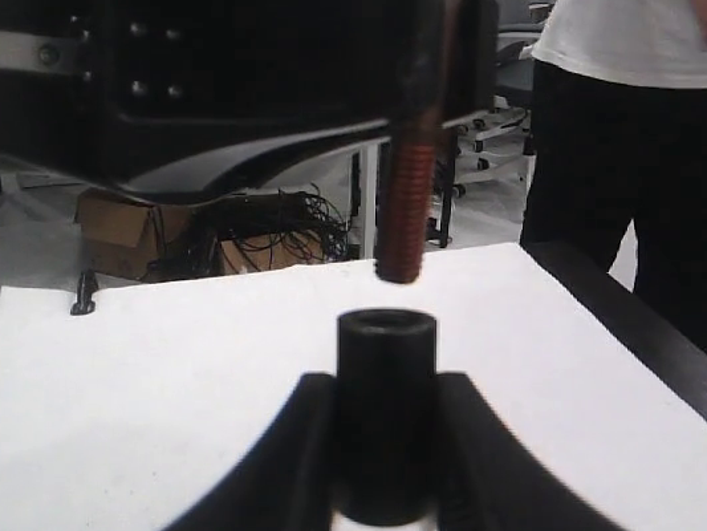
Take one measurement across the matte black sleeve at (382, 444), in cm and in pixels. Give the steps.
Actual span ≈ 3.5 cm
Opposite edges: (382, 309), (382, 526)
Span in the image = 526 - 309 = 217 px
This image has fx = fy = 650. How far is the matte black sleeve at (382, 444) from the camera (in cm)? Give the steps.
Depth = focal length · actual span / span in the image = 650 · 3.5 / 217 = 10.5 cm
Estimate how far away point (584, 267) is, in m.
0.804
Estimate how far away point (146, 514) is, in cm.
46.1
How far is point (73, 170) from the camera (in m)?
0.142
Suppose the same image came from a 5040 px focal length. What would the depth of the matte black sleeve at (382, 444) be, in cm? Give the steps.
Depth = focal length · actual span / span in the image = 5040 · 3.5 / 217 = 81.3 cm
